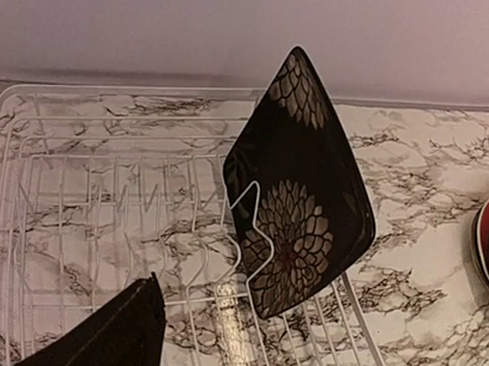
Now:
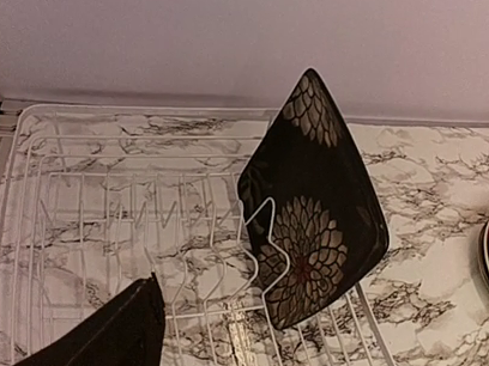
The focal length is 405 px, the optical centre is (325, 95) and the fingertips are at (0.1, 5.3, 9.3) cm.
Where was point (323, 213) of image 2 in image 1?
[308, 198]
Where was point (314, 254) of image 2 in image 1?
[299, 241]
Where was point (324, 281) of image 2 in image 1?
[309, 270]
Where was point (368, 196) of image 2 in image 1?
[355, 182]
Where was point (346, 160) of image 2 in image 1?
[333, 144]
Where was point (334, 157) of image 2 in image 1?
[321, 140]
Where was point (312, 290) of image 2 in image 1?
[296, 278]
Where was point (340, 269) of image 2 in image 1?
[326, 258]
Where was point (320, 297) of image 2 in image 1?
[305, 286]
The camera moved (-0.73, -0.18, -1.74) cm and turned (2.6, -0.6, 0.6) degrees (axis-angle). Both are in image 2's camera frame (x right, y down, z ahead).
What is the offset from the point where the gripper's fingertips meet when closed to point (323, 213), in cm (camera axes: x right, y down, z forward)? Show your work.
Match in image 1: (308, 198)
Lens distortion: small
Corrected for the turn = (308, 198) rotated by (-2.6, 0.6, -0.6) degrees = (313, 218)
Shift in x = 313 - 323 = -10 px
Pixels from centre = 313 - 325 = -12 px
Depth = (focal length × move right - pixels from centre × move ahead) / shift = (405 × (-0.73) - (-12) × (-1.74)) / (-10) = (-295.65 - 20.88) / (-10) = -316.53 / (-10) = 31.7 cm
Right of the camera ≈ -0.2 cm
Down from the camera ≈ 9.6 cm
From the fingertips = (right, down, depth) - fingertips = (-0.2, 9.6, 31.7) - (0.1, 5.3, 9.3) = (-0.3, 4.3, 22.4) cm
Between the fingers? no
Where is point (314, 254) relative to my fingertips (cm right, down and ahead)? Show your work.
Match in image 1: (299, 241)
Lens distortion: small
Corrected for the turn = (299, 241) rotated by (-2.6, 0.6, -0.6) degrees = (304, 262)
Shift in x = 304 - 314 = -10 px
Pixels from centre = 304 - 325 = -21 px
Depth = (focal length × move right - pixels from centre × move ahead) / shift = (405 × (-0.73) - (-21) × (-1.74)) / (-10) = (-295.65 - 36.54) / (-10) = -332.19 / (-10) = 33.2 cm
Right of the camera ≈ -0.9 cm
Down from the camera ≈ 13.8 cm
From the fingertips = (right, down, depth) - fingertips = (-0.9, 13.8, 33.2) - (0.1, 5.3, 9.3) = (-1.0, 8.5, 23.9) cm
Between the fingers? no
